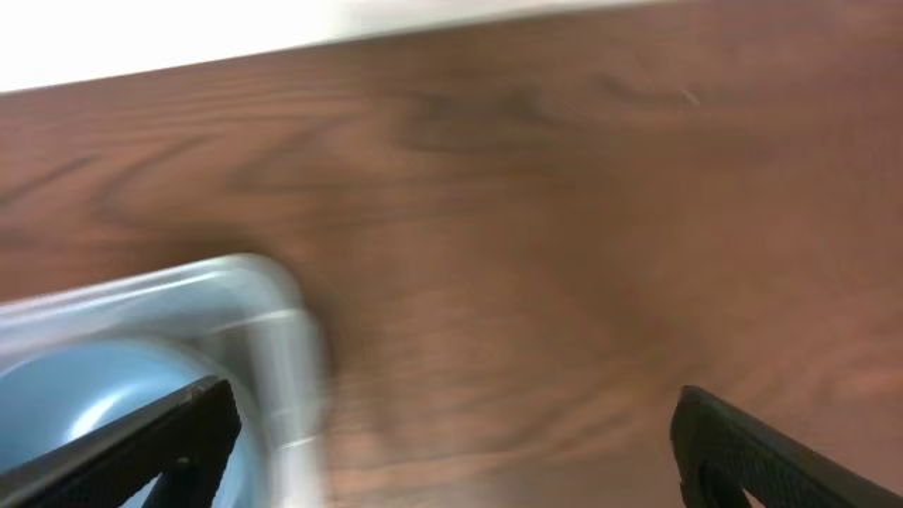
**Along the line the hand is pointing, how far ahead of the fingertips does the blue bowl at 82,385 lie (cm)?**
Roughly 16.7 centimetres.

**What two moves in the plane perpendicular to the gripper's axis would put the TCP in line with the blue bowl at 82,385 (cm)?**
It's 24.7 centimetres left and 13.8 centimetres down in the gripper's frame.

